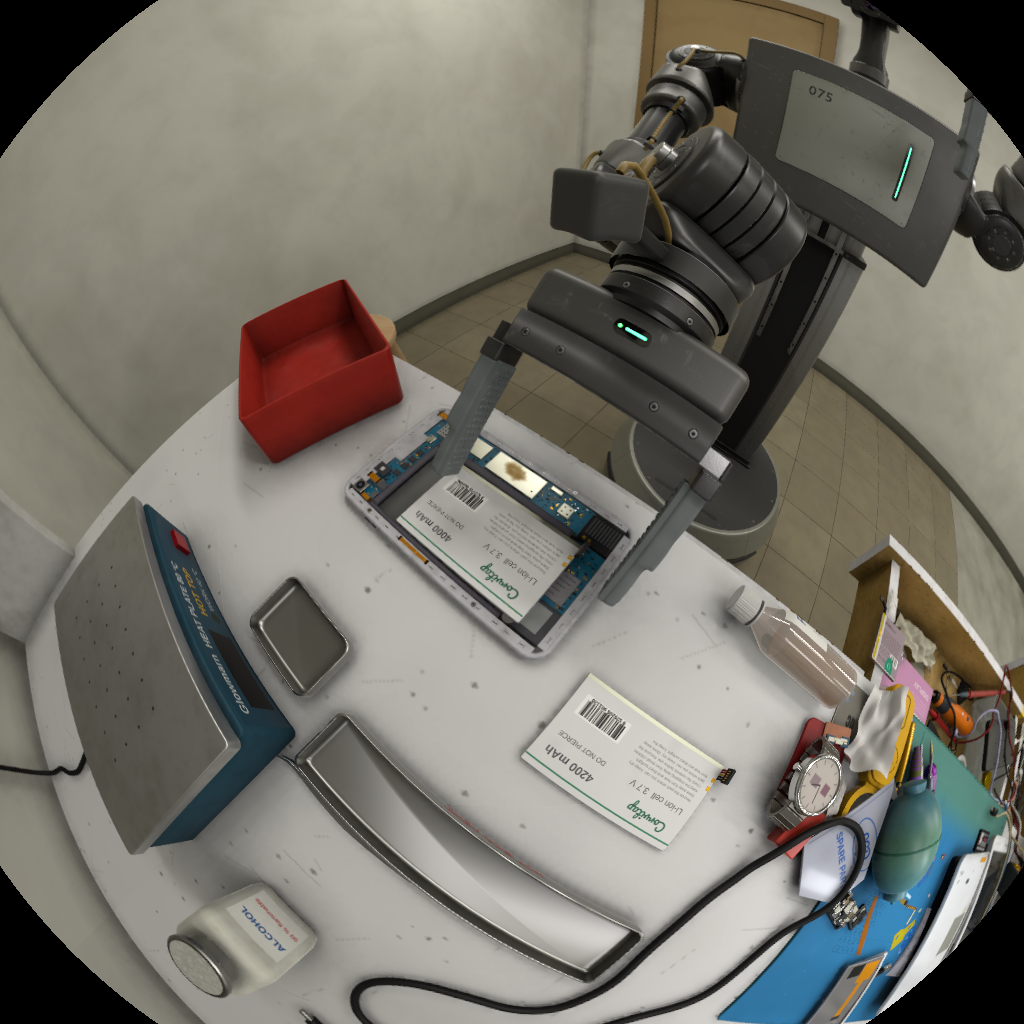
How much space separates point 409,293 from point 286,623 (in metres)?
1.783

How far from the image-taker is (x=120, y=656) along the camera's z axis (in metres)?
0.126

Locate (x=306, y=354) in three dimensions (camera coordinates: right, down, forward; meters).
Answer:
(-0.237, -0.181, 0.361)

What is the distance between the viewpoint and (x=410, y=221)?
126.8 cm

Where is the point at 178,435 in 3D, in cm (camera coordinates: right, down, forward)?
(-39.2, -9.0, 31.1)

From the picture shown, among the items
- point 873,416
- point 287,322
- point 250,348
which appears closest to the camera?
point 250,348

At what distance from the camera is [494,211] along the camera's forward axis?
1550 millimetres

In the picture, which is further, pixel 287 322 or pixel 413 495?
pixel 287 322

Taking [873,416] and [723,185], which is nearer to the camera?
[723,185]

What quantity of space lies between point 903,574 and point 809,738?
28.2 cm

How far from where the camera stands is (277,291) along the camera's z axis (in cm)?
104.4

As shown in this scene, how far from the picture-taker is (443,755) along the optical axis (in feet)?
0.579

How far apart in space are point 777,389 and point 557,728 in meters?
0.902

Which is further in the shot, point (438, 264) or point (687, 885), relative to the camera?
point (438, 264)

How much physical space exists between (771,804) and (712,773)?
0.175ft

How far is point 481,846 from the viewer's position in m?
0.147

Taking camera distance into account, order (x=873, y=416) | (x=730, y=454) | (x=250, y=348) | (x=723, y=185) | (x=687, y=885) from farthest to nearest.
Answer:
(x=873, y=416) > (x=730, y=454) > (x=250, y=348) > (x=687, y=885) > (x=723, y=185)

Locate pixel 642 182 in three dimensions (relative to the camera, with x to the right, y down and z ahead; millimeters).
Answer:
(40, -102, 79)

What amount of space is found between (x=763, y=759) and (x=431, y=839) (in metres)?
0.205

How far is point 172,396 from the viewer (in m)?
0.920

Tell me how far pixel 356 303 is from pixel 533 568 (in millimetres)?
322

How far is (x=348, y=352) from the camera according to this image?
1.170 feet

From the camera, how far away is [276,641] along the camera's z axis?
0.205m
